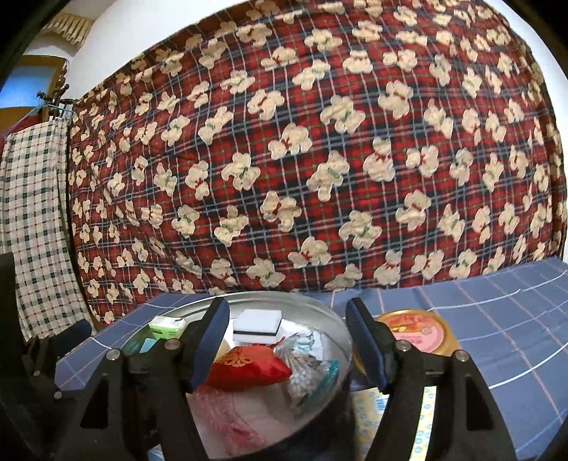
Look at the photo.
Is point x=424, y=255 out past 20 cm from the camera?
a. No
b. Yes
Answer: b.
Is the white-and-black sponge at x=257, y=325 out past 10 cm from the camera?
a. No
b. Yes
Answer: b.
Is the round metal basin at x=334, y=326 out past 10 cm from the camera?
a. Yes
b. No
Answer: a.
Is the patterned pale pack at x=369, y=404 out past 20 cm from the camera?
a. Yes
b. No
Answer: b.
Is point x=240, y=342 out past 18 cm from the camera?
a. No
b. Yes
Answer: b.
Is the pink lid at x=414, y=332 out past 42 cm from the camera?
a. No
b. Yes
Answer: a.
